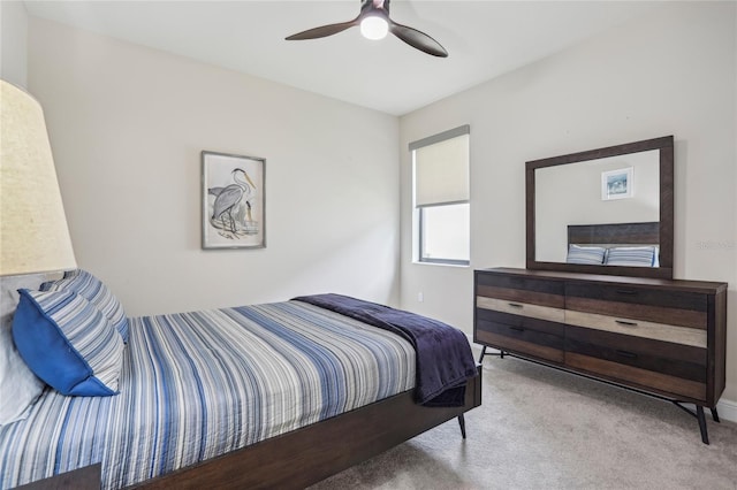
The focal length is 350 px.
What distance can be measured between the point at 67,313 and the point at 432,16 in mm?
2791

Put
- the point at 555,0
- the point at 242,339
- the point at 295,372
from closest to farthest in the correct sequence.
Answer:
the point at 295,372 < the point at 242,339 < the point at 555,0

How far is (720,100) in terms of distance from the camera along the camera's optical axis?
7.41 ft

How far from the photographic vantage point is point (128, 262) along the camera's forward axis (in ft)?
9.46

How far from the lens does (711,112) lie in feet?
7.53

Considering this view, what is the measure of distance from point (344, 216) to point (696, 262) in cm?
313

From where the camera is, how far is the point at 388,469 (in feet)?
5.77

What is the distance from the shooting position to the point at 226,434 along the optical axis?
3.92 feet

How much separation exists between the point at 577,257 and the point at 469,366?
1671mm

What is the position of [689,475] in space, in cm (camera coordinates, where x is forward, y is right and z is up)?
(170, 156, -113)

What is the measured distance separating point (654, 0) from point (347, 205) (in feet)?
10.2

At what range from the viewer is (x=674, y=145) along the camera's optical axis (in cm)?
243

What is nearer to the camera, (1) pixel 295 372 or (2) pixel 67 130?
(1) pixel 295 372

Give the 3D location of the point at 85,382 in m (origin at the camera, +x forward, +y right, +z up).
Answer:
(1.16, -0.94, -0.46)

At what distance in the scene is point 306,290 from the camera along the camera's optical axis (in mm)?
3887

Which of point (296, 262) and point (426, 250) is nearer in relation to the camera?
point (296, 262)

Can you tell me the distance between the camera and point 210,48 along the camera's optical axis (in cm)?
298

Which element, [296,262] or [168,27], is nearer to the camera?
[168,27]

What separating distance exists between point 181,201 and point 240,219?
0.52 m

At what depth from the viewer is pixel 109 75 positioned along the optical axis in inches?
110

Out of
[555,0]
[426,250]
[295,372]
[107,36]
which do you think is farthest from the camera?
[426,250]

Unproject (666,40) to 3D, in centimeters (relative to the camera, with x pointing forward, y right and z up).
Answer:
(246, 211, 145)

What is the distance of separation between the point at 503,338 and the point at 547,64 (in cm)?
246
